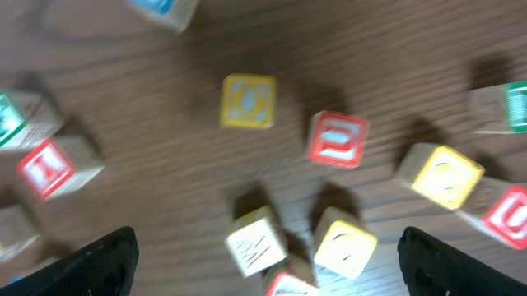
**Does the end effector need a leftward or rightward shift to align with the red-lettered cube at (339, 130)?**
right

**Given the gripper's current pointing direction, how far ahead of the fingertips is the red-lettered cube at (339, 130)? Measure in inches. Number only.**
3.2

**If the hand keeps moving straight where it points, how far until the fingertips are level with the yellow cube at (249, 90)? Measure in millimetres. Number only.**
93

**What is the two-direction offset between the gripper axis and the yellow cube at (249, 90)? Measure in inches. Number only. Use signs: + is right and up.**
-0.4, 1.3

